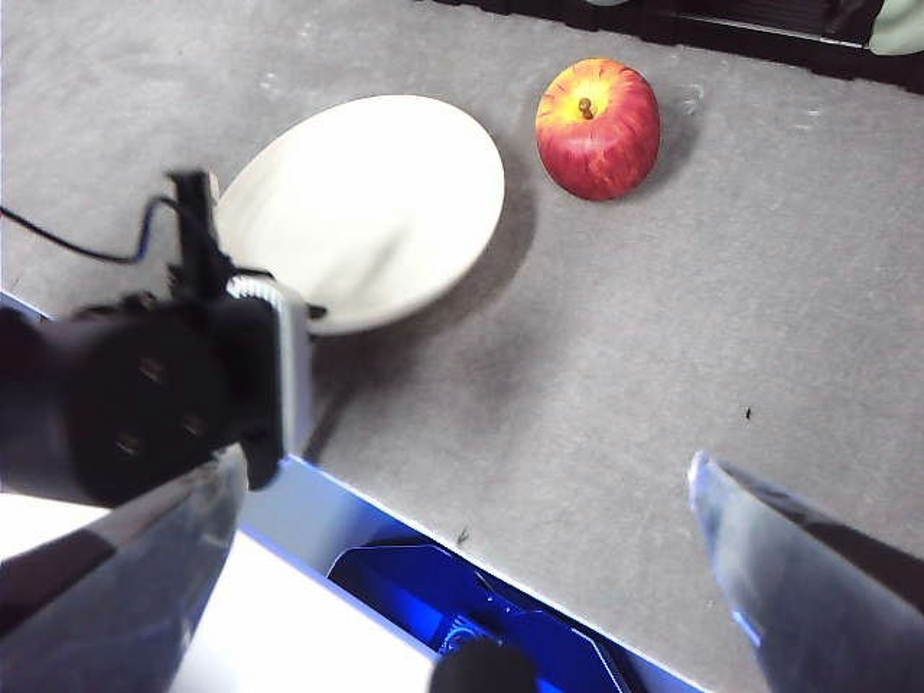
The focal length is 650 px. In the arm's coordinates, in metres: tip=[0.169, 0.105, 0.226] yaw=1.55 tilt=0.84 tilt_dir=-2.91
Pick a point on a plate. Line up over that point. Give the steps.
Plate: pixel (374, 201)
Where the gripper would land: (585, 575)
Gap right in the picture ≈ -0.130 m
Gap up in the picture ≈ 0.248 m
Picture right, in the arm's axes = (cos(yaw), sin(yaw)) = (cos(1.55), sin(1.55)) = (0.021, 1.000)
Picture up, in the arm's axes = (-sin(yaw), cos(yaw)) = (-1.000, 0.021)
Move = gap right × picture right + gap up × picture up = -0.130 × (0.021, 1.000) + 0.248 × (-1.000, 0.021) = (-0.251, -0.125) m
Target = tip + move = (0.169, 0.105) + (-0.251, -0.125) = (-0.082, -0.020) m
Length of the move = √((-0.251)² + (-0.125)²) = 0.280 m
Lined up to begin with (within 0.02 m)? 0.280 ≥ 0.02, so no
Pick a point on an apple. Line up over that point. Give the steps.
Apple: pixel (598, 129)
Where the gripper would land: (585, 575)
Gap right in the picture ≈ 0.027 m
Gap up in the picture ≈ 0.218 m
Picture right, in the arm's axes = (cos(yaw), sin(yaw)) = (cos(1.55), sin(1.55)) = (0.021, 1.000)
Picture up, in the arm's axes = (-sin(yaw), cos(yaw)) = (-1.000, 0.021)
Move = gap right × picture right + gap up × picture up = 0.027 × (0.021, 1.000) + 0.218 × (-1.000, 0.021) = (-0.217, 0.032) m
Target = tip + move = (0.169, 0.105) + (-0.217, 0.032) = (-0.048, 0.137) m
Length of the move = √((-0.217)² + 0.032²) = 0.219 m
Lined up to begin with (within 0.02 m)? 0.219 ≥ 0.02, so no
